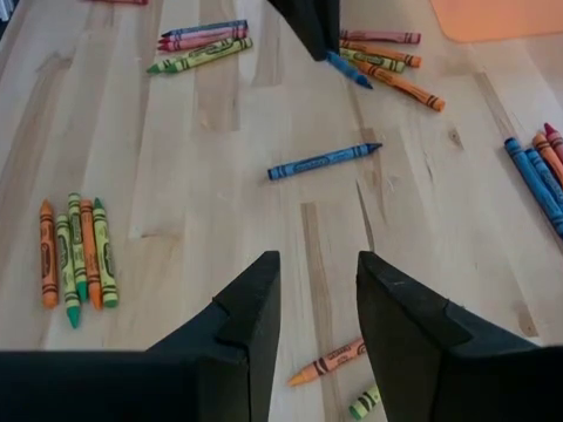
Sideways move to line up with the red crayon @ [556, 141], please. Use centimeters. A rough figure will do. The sideways correction needed to align the end effector with the red crayon @ [556, 141] is 19 centimeters to the right.
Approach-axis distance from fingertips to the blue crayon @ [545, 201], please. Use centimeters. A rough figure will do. The gripper's remaining advance to be level with the blue crayon @ [545, 201] is 15 centimeters.
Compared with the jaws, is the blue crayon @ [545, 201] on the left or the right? The blue crayon @ [545, 201] is positioned to the gripper's right.
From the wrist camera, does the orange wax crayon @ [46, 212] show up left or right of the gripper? The side of the gripper that the orange wax crayon @ [46, 212] is on is the left.
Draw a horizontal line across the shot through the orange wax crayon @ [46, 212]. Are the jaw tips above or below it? In the shot, the jaw tips are below the orange wax crayon @ [46, 212].
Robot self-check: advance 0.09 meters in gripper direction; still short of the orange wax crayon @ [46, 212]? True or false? True.
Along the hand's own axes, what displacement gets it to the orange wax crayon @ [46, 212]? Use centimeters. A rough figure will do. The fingertips will meet the orange wax crayon @ [46, 212] after a gripper-frame move of 20 centimeters to the left, 5 centimeters down and 18 centimeters forward.
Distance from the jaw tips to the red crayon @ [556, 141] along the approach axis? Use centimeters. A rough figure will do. The approach-axis offset between the TCP and the red crayon @ [556, 141] is 19 centimeters.
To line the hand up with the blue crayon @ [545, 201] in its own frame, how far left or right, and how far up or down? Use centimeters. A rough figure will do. Aligning the claw with the blue crayon @ [545, 201] in the tool frame takes 16 centimeters to the right and 3 centimeters down.
